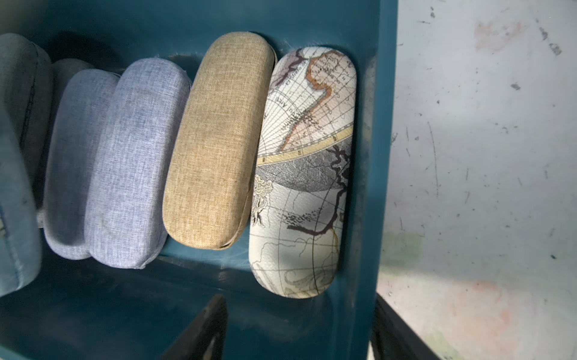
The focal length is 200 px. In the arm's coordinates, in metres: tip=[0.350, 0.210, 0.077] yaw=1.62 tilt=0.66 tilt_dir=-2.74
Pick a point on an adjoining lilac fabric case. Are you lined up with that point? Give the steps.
Adjoining lilac fabric case: at (125, 233)
Going straight down, the gripper lands at: (302, 281)
Gap right in the picture ≈ -0.135 m
Gap up in the picture ≈ 0.024 m
Picture right, in the arm's axes = (cos(yaw), sin(yaw)) = (cos(1.62), sin(1.62)) = (-0.049, 0.999)
Picture up, in the arm's axes = (-sin(yaw), cos(yaw)) = (-0.999, -0.049)
Move = gap right × picture right + gap up × picture up = -0.135 × (-0.049, 0.999) + 0.024 × (-0.999, -0.049) = (-0.017, -0.136) m
New position = tip + move = (0.350, 0.210) + (-0.017, -0.136) = (0.333, 0.074) m
Length of the move = √((-0.017)² + (-0.136)²) = 0.137 m
Lined up (within 0.02 m)? 0.137 ≥ 0.02, so no
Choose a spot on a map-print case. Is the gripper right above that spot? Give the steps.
Map-print case: at (303, 159)
Going straight down, the gripper lands at: (302, 281)
Gap right in the picture ≈ 0.001 m
Gap up in the picture ≈ 0.070 m
Picture right, in the arm's axes = (cos(yaw), sin(yaw)) = (cos(1.62), sin(1.62)) = (-0.049, 0.999)
Picture up, in the arm's axes = (-sin(yaw), cos(yaw)) = (-0.999, -0.049)
Move = gap right × picture right + gap up × picture up = 0.001 × (-0.049, 0.999) + 0.070 × (-0.999, -0.049) = (-0.070, -0.002) m
New position = tip + move = (0.350, 0.210) + (-0.070, -0.002) = (0.280, 0.208) m
Length of the move = √((-0.070)² + (-0.002)²) = 0.070 m
Lined up (within 0.02 m)? 0.070 ≥ 0.02, so no
